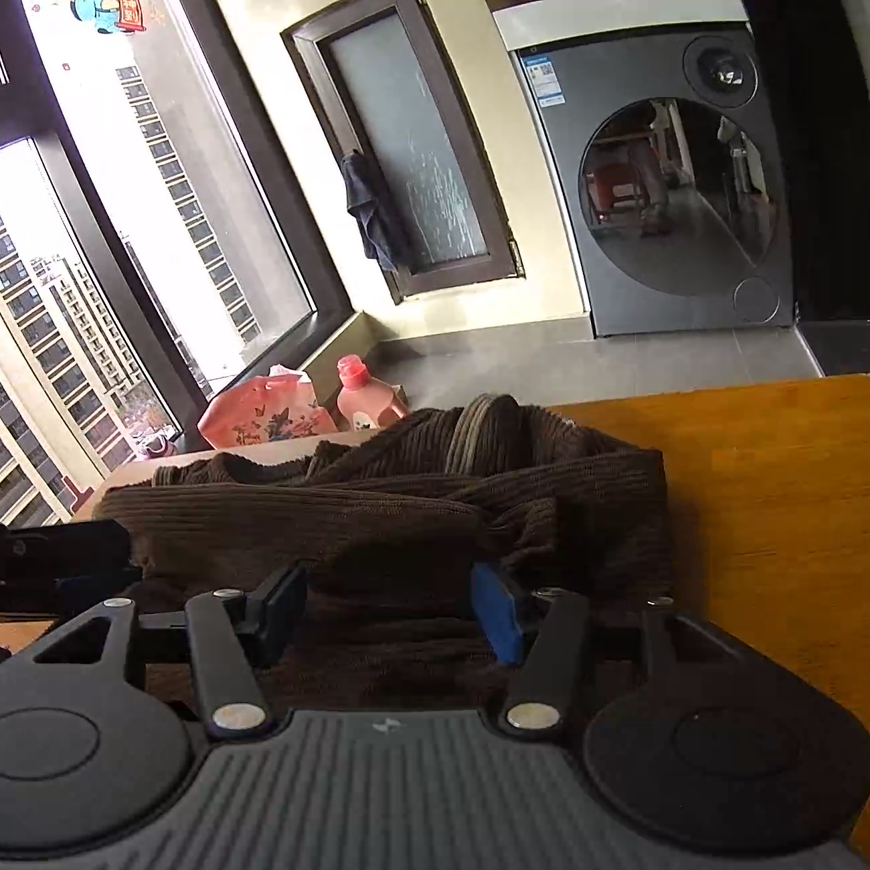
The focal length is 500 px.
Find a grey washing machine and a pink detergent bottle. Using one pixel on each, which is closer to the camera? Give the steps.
Grey washing machine: at (668, 175), depth ≈ 89.9 cm
Pink detergent bottle: at (364, 395), depth ≈ 101.0 cm
Comparison: 89.9 < 101.0
Answer: grey washing machine
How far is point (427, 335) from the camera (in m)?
1.583
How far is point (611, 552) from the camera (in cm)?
13.6
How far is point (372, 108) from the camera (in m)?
1.172
